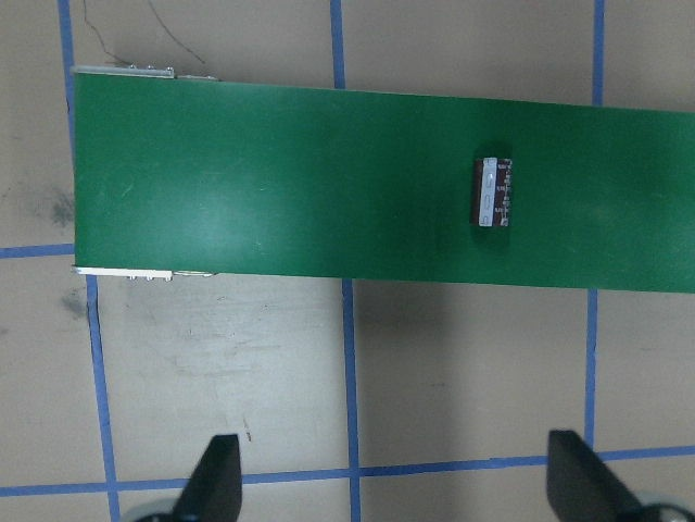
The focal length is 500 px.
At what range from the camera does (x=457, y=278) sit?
422 millimetres

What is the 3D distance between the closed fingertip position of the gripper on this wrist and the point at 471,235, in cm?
28.4

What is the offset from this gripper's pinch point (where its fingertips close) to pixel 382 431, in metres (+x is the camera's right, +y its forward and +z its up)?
(0.019, 0.345, -0.113)

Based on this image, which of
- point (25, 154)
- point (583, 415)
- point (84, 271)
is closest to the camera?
point (84, 271)

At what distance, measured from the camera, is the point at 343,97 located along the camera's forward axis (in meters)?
0.401

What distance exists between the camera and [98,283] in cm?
47.5

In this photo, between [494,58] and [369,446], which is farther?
[369,446]

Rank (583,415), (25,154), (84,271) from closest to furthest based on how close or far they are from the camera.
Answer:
(84,271)
(25,154)
(583,415)

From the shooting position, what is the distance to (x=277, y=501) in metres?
0.508

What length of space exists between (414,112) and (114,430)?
16.20 inches

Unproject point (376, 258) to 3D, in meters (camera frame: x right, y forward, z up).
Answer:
(0.020, 0.417, 0.002)

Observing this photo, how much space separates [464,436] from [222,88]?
398 mm

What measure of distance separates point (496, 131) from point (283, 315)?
255 millimetres

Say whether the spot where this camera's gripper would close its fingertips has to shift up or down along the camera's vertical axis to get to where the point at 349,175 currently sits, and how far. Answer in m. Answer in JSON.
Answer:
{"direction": "up", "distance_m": 0.127}

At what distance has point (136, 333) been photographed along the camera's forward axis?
1.582 feet

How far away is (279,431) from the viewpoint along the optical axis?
500 mm

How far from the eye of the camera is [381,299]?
1.605 ft

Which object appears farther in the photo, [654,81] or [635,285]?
[654,81]

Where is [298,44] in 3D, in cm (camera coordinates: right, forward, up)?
(-4.9, 45.8, 19.7)

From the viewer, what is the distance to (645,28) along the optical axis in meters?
0.471

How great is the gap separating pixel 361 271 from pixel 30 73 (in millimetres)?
348

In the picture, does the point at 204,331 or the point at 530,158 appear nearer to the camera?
the point at 530,158

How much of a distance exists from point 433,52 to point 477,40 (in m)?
0.042

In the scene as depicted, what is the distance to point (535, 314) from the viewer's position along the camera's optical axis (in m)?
0.498

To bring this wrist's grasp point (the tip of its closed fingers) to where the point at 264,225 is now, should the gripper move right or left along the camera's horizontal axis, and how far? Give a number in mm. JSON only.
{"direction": "left", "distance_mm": 83}

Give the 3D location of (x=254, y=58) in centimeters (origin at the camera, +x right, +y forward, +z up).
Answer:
(-8.9, 45.8, 18.4)

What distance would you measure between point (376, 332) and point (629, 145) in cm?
27.6
